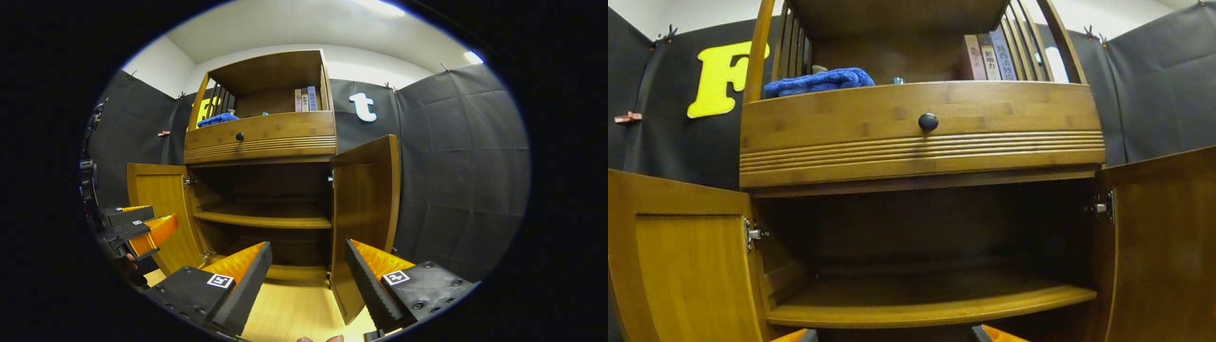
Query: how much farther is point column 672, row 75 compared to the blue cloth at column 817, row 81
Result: roughly 0.344 m
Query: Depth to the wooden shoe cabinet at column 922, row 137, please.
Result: roughly 0.430 m
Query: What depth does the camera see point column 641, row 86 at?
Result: roughly 0.794 m
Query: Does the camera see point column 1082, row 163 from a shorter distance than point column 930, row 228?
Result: yes
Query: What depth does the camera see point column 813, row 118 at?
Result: roughly 0.435 m
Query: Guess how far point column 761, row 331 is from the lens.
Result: roughly 0.375 m
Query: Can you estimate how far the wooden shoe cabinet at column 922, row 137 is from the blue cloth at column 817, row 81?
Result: roughly 0.228 m
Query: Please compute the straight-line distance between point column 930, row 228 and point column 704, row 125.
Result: roughly 0.804 m
